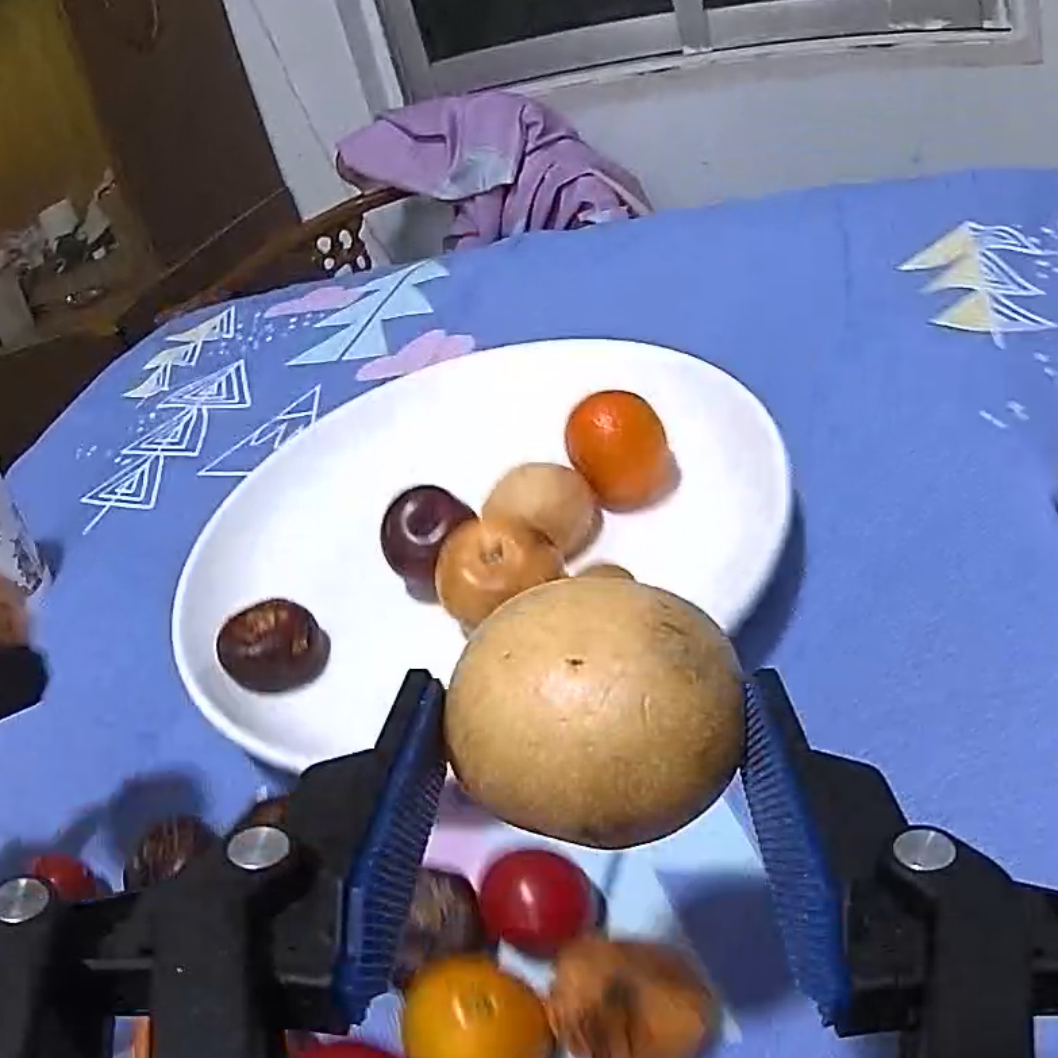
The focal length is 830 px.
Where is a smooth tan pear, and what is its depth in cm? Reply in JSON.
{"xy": [593, 710], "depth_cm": 10.7}
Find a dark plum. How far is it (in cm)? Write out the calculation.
Pixel: (426, 527)
Edge pixels: (394, 569), (444, 489)
Size in pixels = √((444 − 394)² + (569 − 489)²) = 94 px
Physical size ≈ 3.7 cm
Distance = focal length × physical size ÷ size in pixels = 830 × 3.7 ÷ 94 = 32.7 cm
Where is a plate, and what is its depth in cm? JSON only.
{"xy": [308, 545], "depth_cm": 37.6}
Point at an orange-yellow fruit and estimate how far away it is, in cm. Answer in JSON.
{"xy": [473, 1024], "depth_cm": 16.5}
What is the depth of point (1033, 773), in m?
0.216
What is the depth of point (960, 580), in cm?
28.4
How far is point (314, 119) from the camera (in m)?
1.395
